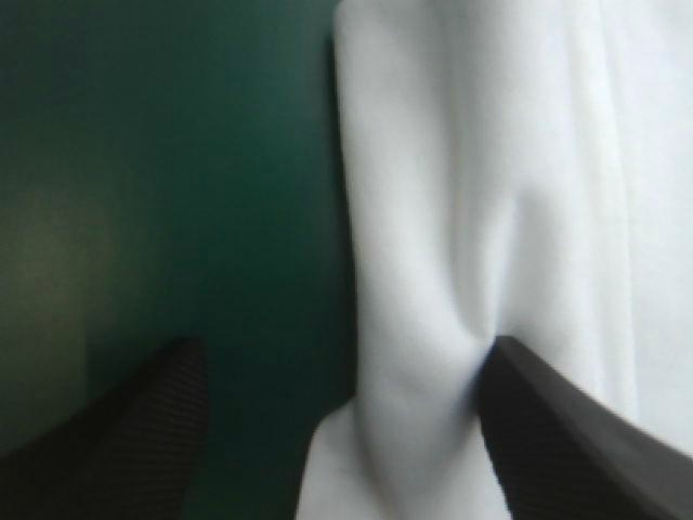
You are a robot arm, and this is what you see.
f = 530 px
Measured sideways from the fingers, the position of the T-shirt at (487, 195) is 1.2 inches right.
To be aimed dead at the T-shirt at (487, 195), I should move in my camera view up.
The approach depth from the fingertips to the T-shirt at (487, 195) is about 0.5 inches.
